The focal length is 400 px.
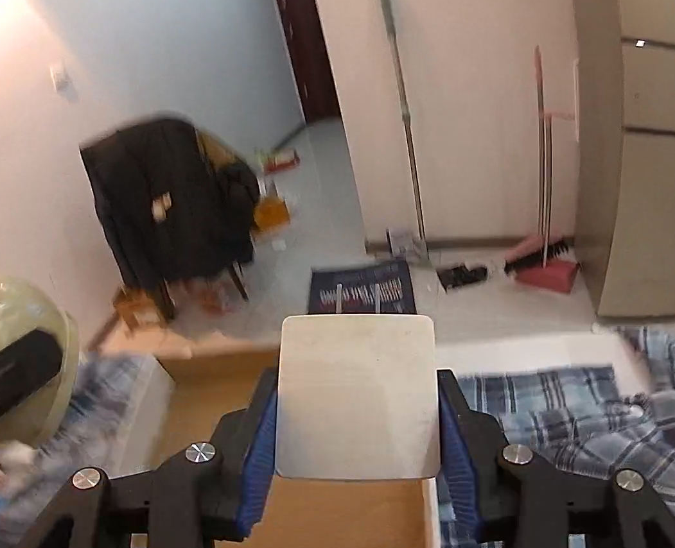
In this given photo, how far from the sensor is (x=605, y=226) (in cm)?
105.5

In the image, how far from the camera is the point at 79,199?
1612mm

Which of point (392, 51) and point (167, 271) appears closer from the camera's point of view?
point (392, 51)

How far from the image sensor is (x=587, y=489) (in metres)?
0.06

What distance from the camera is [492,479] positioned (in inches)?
2.63

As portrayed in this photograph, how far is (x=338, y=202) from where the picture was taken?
2.38m

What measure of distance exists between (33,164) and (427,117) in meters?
1.71

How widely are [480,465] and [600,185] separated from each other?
1.34m

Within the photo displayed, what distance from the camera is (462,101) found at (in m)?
1.32

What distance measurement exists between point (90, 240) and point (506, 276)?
193.0 centimetres

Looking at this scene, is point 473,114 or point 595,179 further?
point 473,114

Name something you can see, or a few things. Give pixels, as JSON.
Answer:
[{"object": "plaid cloth", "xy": [643, 464]}, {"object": "pale green tin", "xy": [11, 310]}]

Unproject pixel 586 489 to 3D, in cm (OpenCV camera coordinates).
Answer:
(5.0, 4.4, 6.0)

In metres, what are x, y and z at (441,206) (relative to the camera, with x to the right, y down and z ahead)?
(0.434, -0.282, 1.599)

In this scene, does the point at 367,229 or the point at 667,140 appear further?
the point at 367,229

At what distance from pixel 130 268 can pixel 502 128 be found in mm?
1550

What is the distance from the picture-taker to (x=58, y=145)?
1452 mm

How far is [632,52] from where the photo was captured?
2.179 ft
